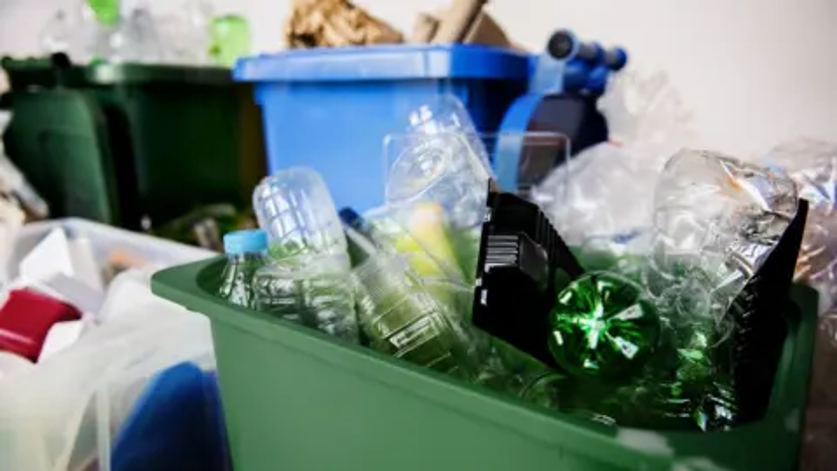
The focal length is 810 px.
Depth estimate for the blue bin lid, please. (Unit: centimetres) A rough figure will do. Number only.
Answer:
113
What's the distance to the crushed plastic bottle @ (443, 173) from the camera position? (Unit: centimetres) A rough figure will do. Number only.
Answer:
92
